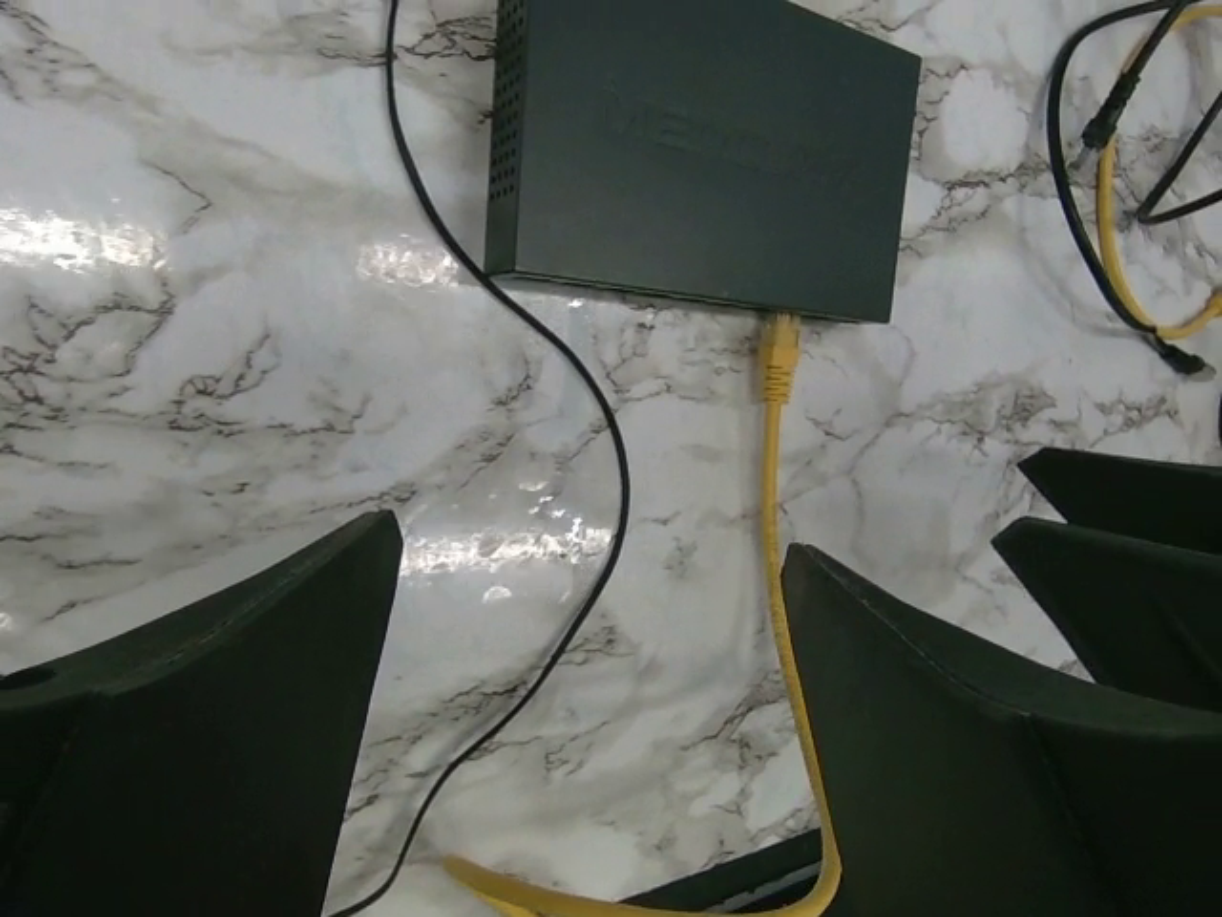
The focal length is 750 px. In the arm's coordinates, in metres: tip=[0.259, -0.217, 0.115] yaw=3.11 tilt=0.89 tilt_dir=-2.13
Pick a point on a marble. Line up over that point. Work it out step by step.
Marble: at (252, 358)
Spot straight below the gripper: (431, 491)
Error right in the image ≈ -0.048 m
Error up in the image ≈ 0.041 m
Image right, in the arm's axes = (cos(yaw), sin(yaw)) = (cos(3.11), sin(3.11)) = (-1.000, 0.032)
Image up, in the arm's axes = (-sin(yaw), cos(yaw)) = (-0.032, -1.000)
Move = error right × image right + error up × image up = -0.048 × (-1.000, 0.032) + 0.041 × (-0.032, -1.000) = (0.047, -0.043) m
New position = tip + move = (0.259, -0.217) + (0.047, -0.043) = (0.306, -0.260) m
Length of the move = √(0.047² + (-0.043)²) = 0.064 m
Lined up already (within 0.02 m)? 0.064 ≥ 0.02, so no
